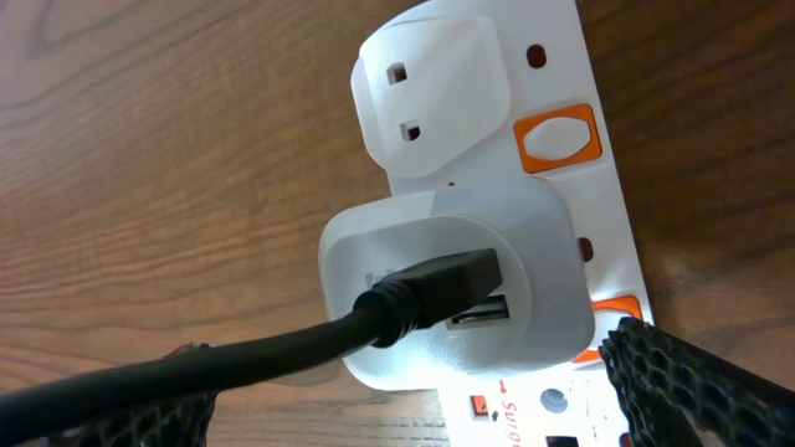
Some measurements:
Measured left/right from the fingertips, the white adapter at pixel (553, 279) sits 0.033 m right.
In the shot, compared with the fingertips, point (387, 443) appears lower.
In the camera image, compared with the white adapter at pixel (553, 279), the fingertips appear lower.
